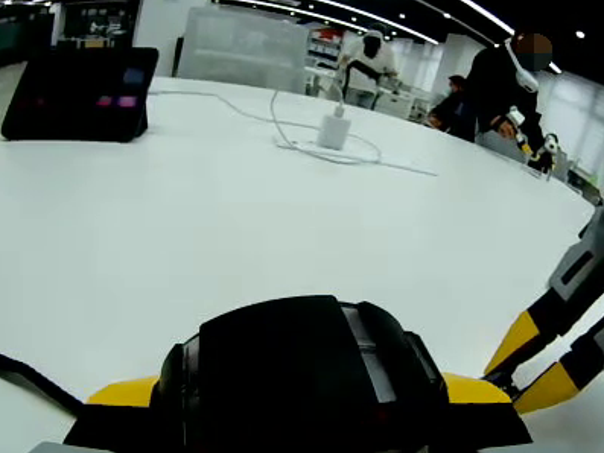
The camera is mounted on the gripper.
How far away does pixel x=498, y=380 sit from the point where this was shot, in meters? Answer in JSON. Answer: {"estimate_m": 0.157}
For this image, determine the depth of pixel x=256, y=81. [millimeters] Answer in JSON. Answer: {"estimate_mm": 1055}
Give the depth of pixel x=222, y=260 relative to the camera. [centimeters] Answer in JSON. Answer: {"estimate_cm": 22.3}
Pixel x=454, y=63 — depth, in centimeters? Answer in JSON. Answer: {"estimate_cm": 501.4}
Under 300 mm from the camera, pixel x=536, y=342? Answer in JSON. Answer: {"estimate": true}
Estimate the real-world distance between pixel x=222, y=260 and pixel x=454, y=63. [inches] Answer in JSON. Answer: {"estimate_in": 252.4}
